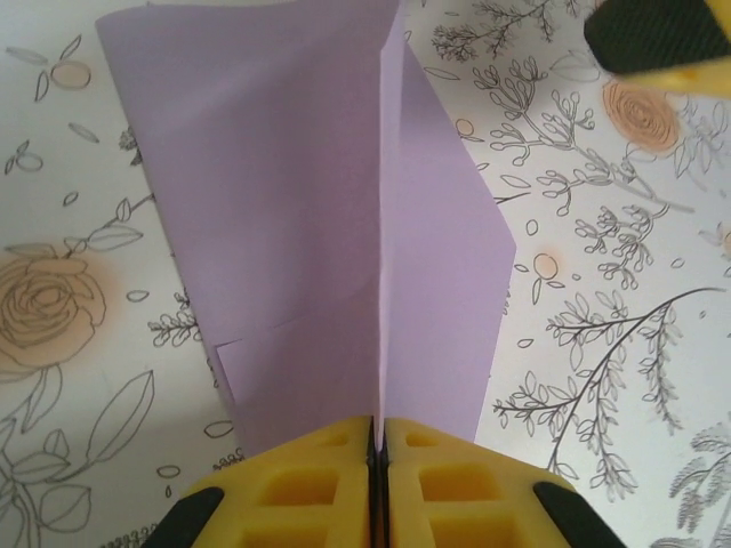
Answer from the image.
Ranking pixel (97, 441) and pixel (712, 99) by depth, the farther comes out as pixel (712, 99).
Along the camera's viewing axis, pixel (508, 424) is 12.1 cm out.
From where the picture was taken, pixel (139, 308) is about 10.4 cm away.
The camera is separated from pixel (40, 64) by 11.7 cm.
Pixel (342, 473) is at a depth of 6.9 cm.
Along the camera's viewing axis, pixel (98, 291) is 10.3 cm out.
